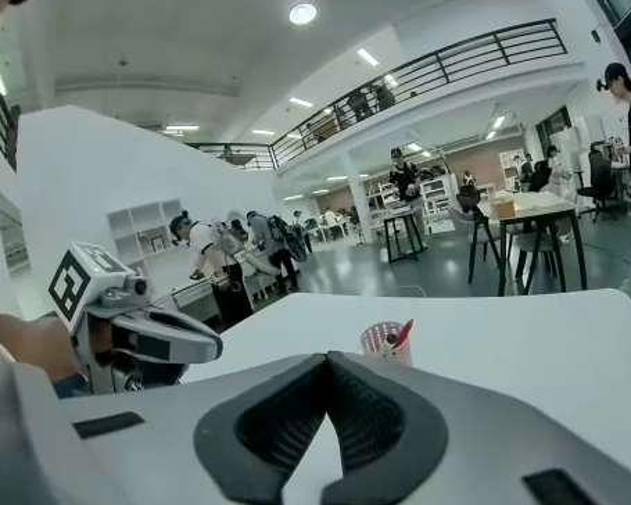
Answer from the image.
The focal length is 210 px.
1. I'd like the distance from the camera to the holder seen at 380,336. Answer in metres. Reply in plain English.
0.38 meters.
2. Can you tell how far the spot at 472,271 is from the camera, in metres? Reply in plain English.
About 1.80 meters.
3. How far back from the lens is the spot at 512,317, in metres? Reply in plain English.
I'd say 0.35 meters.
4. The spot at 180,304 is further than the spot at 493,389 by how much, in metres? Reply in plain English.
About 1.98 meters.
